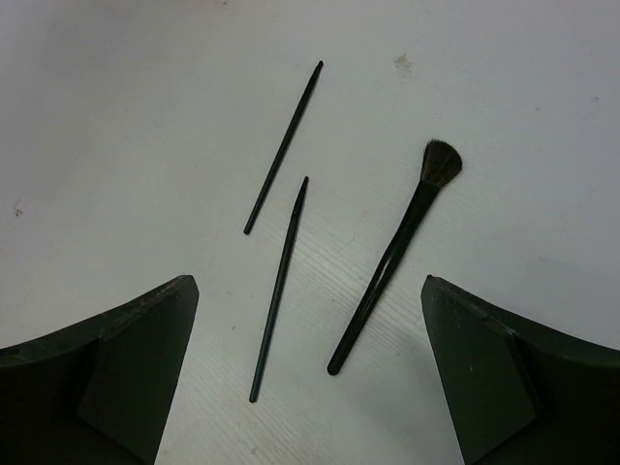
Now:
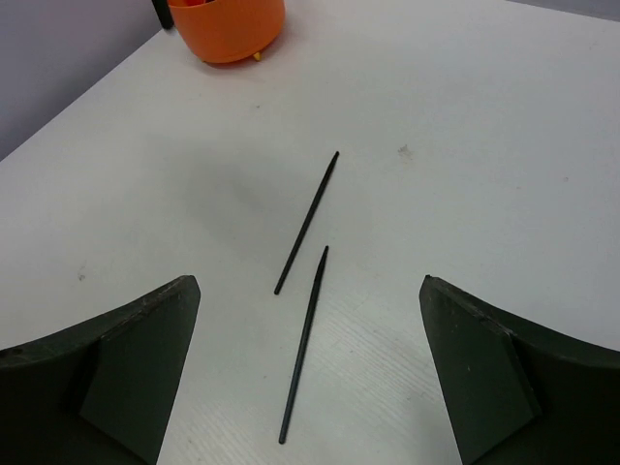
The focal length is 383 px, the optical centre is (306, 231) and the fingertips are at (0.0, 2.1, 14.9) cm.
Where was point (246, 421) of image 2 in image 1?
[213, 378]
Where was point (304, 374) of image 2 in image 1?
[278, 326]
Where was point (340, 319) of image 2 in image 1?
[321, 263]
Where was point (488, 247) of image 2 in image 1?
[496, 181]
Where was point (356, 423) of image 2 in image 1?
[336, 381]
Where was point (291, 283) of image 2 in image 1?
[263, 221]
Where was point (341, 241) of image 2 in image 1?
[323, 171]
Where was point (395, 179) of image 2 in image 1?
[390, 96]
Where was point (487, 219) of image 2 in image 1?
[497, 147]
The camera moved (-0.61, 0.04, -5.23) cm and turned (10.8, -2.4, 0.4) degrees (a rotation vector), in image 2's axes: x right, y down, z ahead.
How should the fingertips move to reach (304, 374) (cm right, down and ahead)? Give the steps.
Match in image 1: (278, 326)
Lens distortion: small
With the camera's turn undone = (278, 326) rotated by (-10.8, 2.4, -0.4) degrees = (294, 407)
Shift in y = 407 - 374 = 33 px
Pixels from centre = 407 - 231 = 176 px
Depth = (focal length * move down - pixels from centre * move ahead) / shift = (383 * 0.04 - 176 * (-5.23)) / 33 = (15.32 - (-920.48)) / 33 = 935.8 / 33 = 28.4 cm
Right of the camera = (x - centre x) * depth / focal length = (304 - 306) * 28.4 / 383 = -0.1 cm
Down from the camera = (y - centre y) * depth / focal length = (374 - 231) * 28.4 / 383 = 10.6 cm
Offset = (right, down, depth) - fingertips = (-0.1, 10.6, 28.4) - (0.0, 2.1, 14.9) = (-0.1, 8.5, 13.5) cm
Between the fingers? no
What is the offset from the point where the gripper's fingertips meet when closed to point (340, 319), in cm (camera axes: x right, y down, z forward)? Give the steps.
Match in image 1: (321, 263)
Lens distortion: small
With the camera's turn undone = (321, 263) rotated by (-10.8, 2.4, -0.4) degrees = (338, 338)
Shift in y = 338 - 319 = 19 px
Pixels from centre = 338 - 231 = 107 px
Depth = (focal length * move down - pixels from centre * move ahead) / shift = (383 * 0.04 - 107 * (-5.23)) / 19 = (15.32 - (-559.61)) / 19 = 574.93 / 19 = 30.3 cm
Right of the camera = (x - centre x) * depth / focal length = (340 - 306) * 30.3 / 383 = 2.7 cm
Down from the camera = (y - centre y) * depth / focal length = (319 - 231) * 30.3 / 383 = 7.0 cm
Offset = (right, down, depth) - fingertips = (2.7, 7.0, 30.3) - (0.0, 2.1, 14.9) = (2.7, 4.9, 15.4) cm
Between the fingers? no
